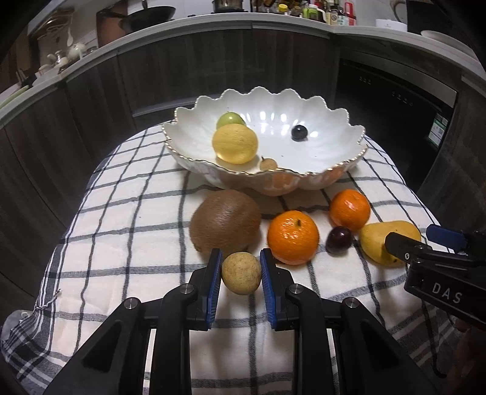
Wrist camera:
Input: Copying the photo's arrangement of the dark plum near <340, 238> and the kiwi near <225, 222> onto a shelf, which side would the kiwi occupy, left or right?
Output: left
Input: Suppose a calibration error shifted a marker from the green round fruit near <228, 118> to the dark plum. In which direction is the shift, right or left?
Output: right
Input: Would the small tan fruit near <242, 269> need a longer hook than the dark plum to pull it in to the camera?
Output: no
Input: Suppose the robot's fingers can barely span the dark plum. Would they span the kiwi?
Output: no
